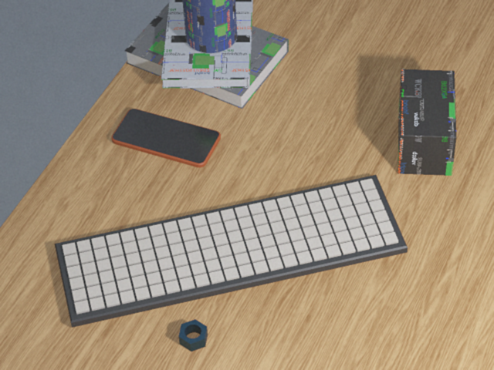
Prompt: How distant is the keyboard at [227, 250] from pixel [444, 103], in feet? Number only.
Response: 1.2

Prompt: For this image, determine the depth of the keyboard at [227, 250]. [feet] Number only.
Response: 5.7

Prompt: Range to the phone at [166, 137], in feet? Number only.
Response: 6.2

